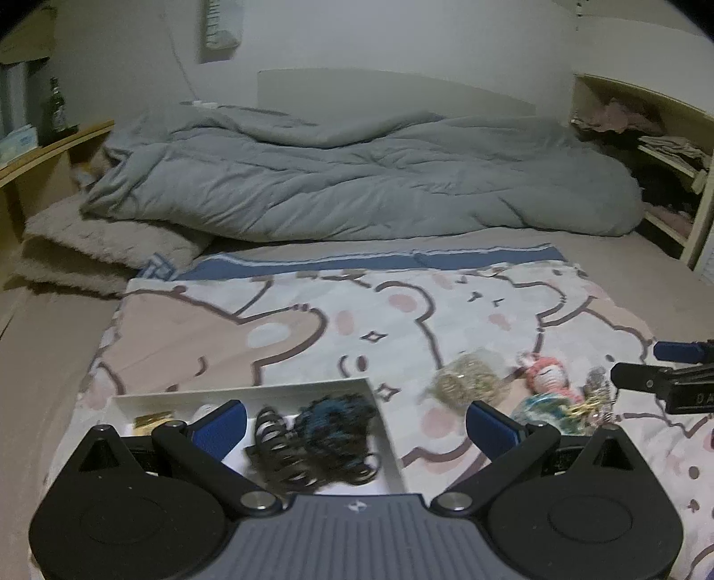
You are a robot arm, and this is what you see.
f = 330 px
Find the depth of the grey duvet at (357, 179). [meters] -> About 0.767 meters
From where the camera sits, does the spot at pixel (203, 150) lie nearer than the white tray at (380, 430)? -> No
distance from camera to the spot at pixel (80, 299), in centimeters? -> About 51.2 centimeters
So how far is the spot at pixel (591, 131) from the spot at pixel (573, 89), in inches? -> About 9.7 inches
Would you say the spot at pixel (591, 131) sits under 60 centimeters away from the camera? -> No
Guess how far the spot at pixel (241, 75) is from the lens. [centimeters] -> About 85.4 centimeters
